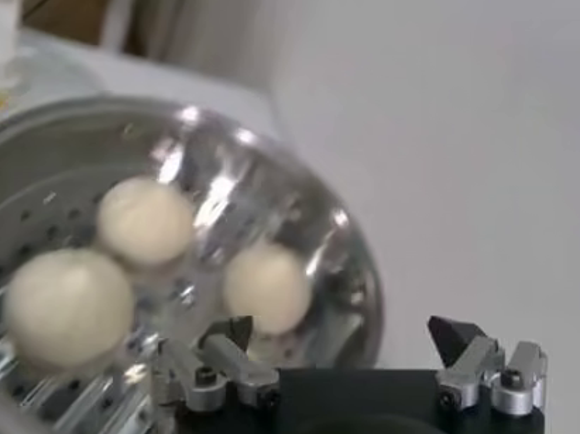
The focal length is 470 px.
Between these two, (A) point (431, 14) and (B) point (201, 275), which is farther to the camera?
(A) point (431, 14)

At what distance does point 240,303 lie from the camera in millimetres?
377

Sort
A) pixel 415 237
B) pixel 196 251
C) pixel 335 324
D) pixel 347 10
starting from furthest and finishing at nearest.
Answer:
pixel 347 10, pixel 415 237, pixel 196 251, pixel 335 324

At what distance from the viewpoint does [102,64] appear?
0.781 m

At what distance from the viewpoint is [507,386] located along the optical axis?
14.6cm

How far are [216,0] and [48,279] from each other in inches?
48.97

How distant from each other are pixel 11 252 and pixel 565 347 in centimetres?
44.8

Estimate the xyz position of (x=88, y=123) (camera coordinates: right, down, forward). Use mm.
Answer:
(-159, -74, 380)

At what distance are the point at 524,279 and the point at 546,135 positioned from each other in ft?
0.448

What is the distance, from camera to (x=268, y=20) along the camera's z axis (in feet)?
3.340

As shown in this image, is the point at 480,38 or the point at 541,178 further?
the point at 480,38

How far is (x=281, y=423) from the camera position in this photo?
0.458ft

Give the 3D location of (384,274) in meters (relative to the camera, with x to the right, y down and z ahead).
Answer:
(0.125, 0.075, 0.609)

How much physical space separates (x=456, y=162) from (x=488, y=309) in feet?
0.542

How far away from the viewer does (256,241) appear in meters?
0.437

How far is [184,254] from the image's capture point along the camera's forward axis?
40.3 cm

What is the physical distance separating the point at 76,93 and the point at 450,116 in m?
0.518

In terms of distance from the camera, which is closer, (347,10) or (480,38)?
(480,38)

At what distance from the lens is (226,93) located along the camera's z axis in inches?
34.32

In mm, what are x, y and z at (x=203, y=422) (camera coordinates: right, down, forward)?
(-25, 61, 140)

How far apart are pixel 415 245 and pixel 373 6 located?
36.7cm

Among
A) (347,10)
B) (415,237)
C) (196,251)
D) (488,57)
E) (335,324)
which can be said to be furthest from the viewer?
(347,10)

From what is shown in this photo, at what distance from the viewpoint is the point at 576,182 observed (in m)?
0.391
